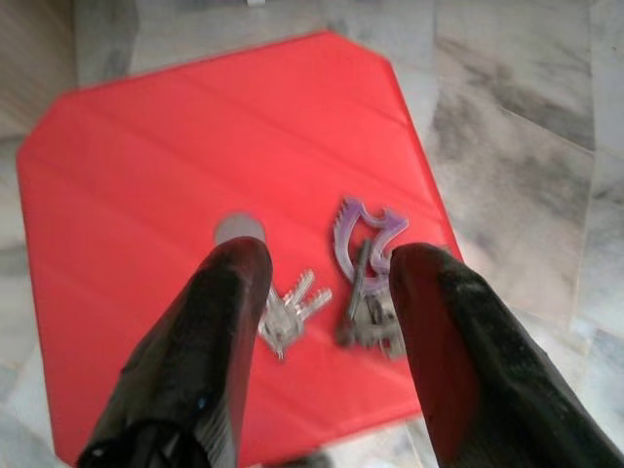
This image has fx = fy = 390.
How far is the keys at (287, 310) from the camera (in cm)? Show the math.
True size ≈ 4.7 cm
Edges: (264, 339), (314, 278)
Apparent size = sqrt((314 - 264)^2 + (339 - 278)^2) = 79 px
Distance from the camera = focal length * true size / apparent size = 390 * 4.7 / 79 = 23.2 cm
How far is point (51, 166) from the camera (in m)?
0.26
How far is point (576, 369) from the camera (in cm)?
65.8
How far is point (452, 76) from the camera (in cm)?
78.2
